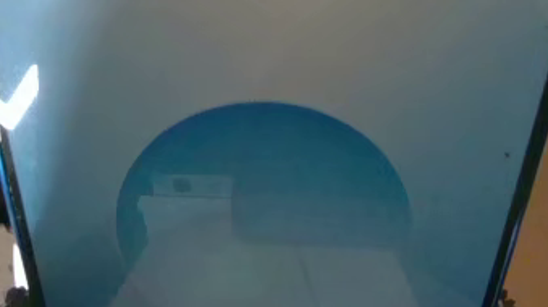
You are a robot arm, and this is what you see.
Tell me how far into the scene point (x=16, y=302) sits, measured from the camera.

Estimated at 85 millimeters.

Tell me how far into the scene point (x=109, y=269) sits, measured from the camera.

Estimated at 83 millimeters.

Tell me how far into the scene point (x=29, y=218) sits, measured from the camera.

Estimated at 79 millimeters.

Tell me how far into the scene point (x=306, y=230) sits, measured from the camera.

Estimated at 79 millimeters.

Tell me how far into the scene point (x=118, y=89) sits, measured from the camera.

Estimated at 70 millimeters.

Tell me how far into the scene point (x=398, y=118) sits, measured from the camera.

Estimated at 70 millimeters.

